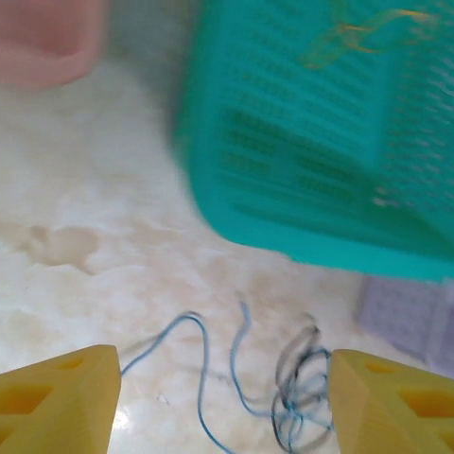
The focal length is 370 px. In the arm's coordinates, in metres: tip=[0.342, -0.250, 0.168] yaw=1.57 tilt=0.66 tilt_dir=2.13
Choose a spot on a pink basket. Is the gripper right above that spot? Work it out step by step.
Pink basket: pixel (31, 43)
Where the gripper would land: (80, 259)
Error right in the picture ≈ -0.022 m
Error up in the picture ≈ 0.119 m
Picture right, in the arm's axes = (cos(yaw), sin(yaw)) = (cos(1.57), sin(1.57)) = (0.001, 1.000)
Picture up, in the arm's axes = (-sin(yaw), cos(yaw)) = (-1.000, 0.001)
Move = error right * picture right + error up * picture up = -0.022 * (0.001, 1.000) + 0.119 * (-1.000, 0.001) = (-0.119, -0.022) m
New position = tip + move = (0.342, -0.250) + (-0.119, -0.022) = (0.223, -0.272) m
Length of the move = sqrt((-0.119)^2 + (-0.022)^2) = 0.121 m
Lined up (within 0.02 m)? 0.121 >= 0.02, so no
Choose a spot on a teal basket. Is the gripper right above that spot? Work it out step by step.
Teal basket: pixel (361, 161)
Where the gripper would land: (80, 259)
Error right in the picture ≈ 0.245 m
Error up in the picture ≈ 0.067 m
Picture right, in the arm's axes = (cos(yaw), sin(yaw)) = (cos(1.57), sin(1.57)) = (0.001, 1.000)
Picture up, in the arm's axes = (-sin(yaw), cos(yaw)) = (-1.000, 0.001)
Move = error right * picture right + error up * picture up = 0.245 * (0.001, 1.000) + 0.067 * (-1.000, 0.001) = (-0.067, 0.245) m
New position = tip + move = (0.342, -0.250) + (-0.067, 0.245) = (0.275, -0.005) m
Length of the move = sqrt((-0.067)^2 + 0.245^2) = 0.254 m
Lined up (within 0.02 m)? 0.254 >= 0.02, so no
